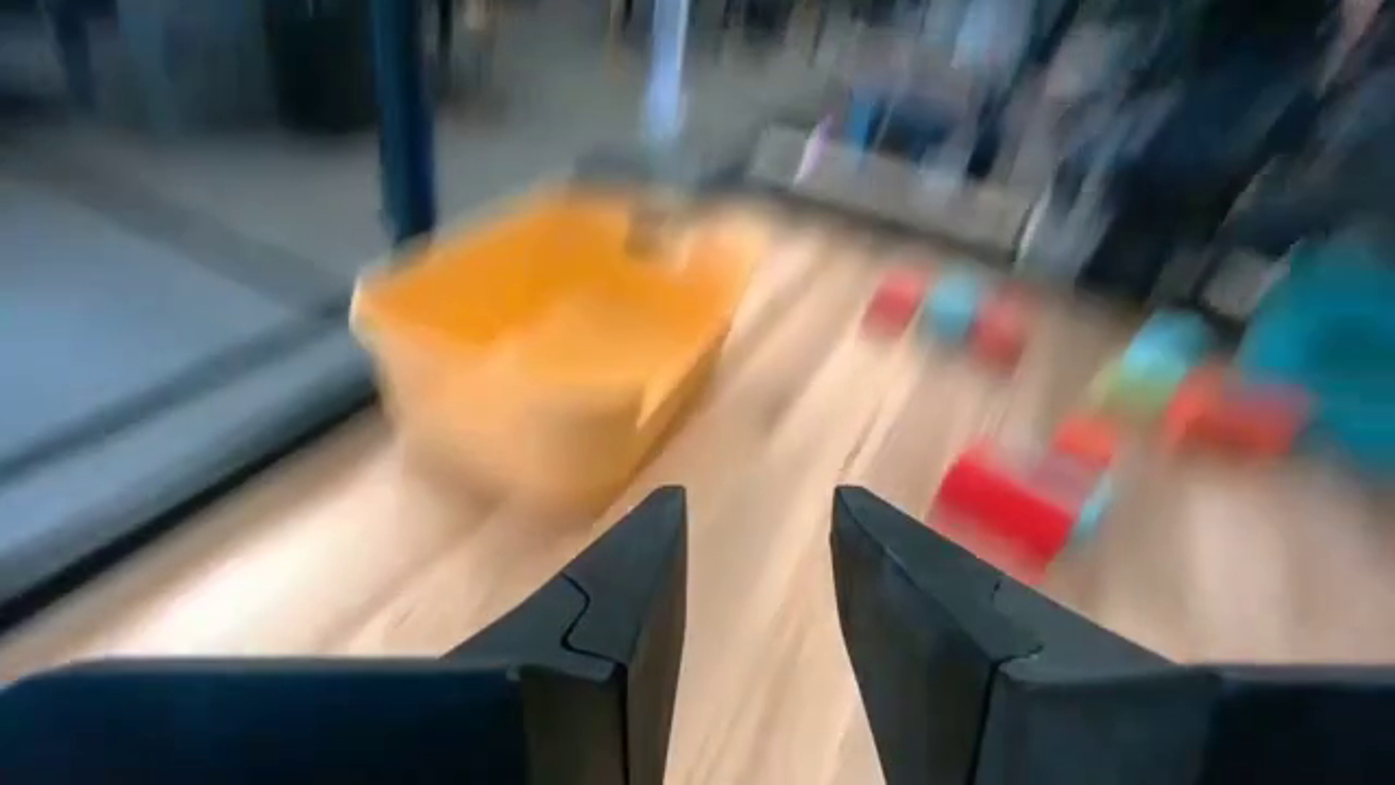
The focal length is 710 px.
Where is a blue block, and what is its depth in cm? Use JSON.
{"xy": [951, 304], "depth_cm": 52.7}
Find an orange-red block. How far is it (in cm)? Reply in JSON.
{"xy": [899, 295], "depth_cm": 53.6}
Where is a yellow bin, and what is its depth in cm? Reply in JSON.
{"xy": [546, 334], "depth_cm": 44.6}
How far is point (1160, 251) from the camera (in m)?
0.563
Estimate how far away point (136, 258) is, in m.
2.105
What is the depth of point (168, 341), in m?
1.797
